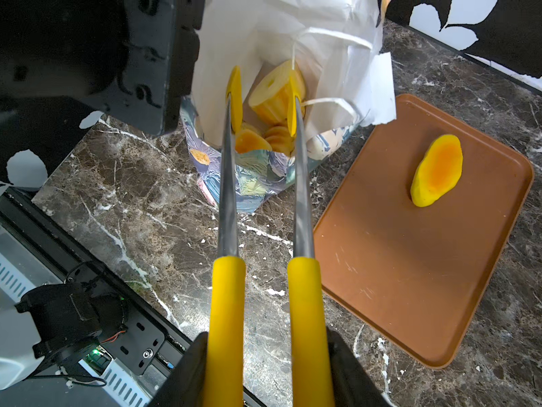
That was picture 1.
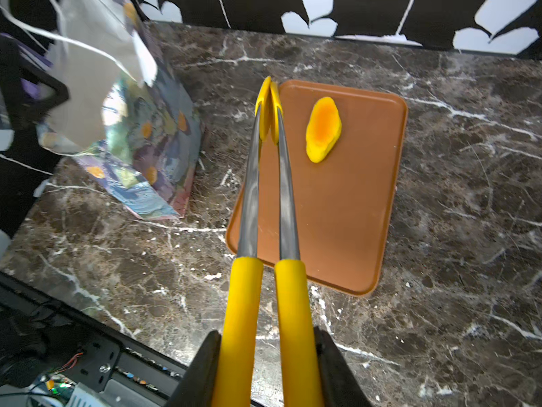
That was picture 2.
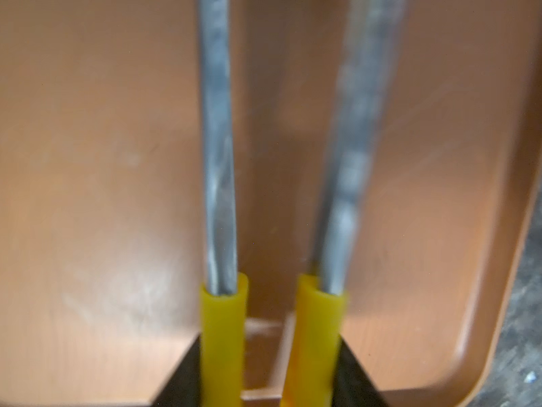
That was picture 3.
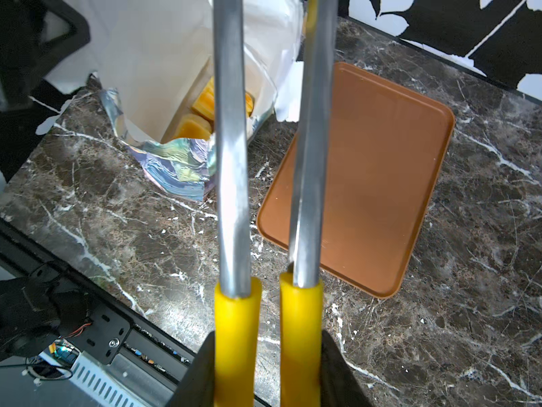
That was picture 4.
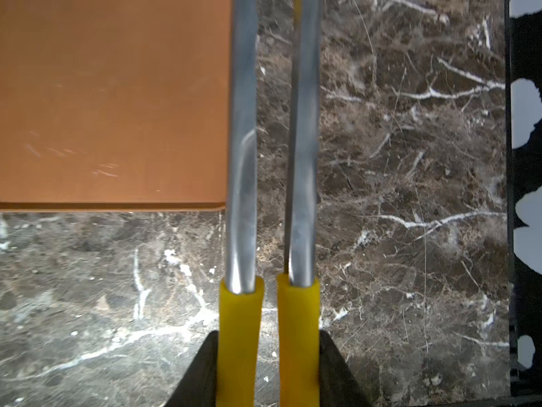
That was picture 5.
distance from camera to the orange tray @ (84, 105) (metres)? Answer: 0.23 m
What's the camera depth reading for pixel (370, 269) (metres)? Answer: 0.29 m
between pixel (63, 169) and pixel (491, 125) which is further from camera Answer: pixel (491, 125)
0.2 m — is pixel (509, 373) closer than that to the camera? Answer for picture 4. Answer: no
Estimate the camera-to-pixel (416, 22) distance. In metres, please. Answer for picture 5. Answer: 0.32 m
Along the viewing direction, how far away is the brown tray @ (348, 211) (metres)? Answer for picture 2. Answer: 0.41 m
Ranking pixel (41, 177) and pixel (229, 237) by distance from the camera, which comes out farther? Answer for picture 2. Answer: pixel (41, 177)
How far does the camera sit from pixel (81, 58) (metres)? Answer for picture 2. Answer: 0.31 m
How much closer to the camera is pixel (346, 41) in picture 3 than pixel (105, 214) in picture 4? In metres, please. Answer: 0.32 m
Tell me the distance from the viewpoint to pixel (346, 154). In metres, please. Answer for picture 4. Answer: 0.45 m
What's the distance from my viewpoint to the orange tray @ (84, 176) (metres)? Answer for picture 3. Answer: 0.09 m
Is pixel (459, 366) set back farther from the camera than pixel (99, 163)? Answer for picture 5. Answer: yes
